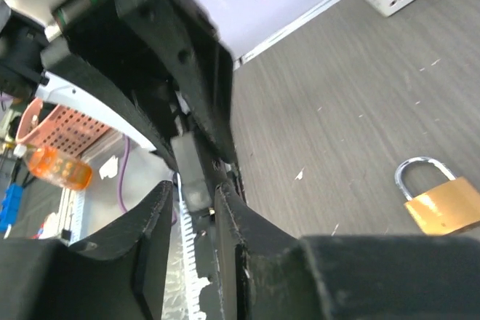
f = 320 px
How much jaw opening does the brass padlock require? 7.1 cm
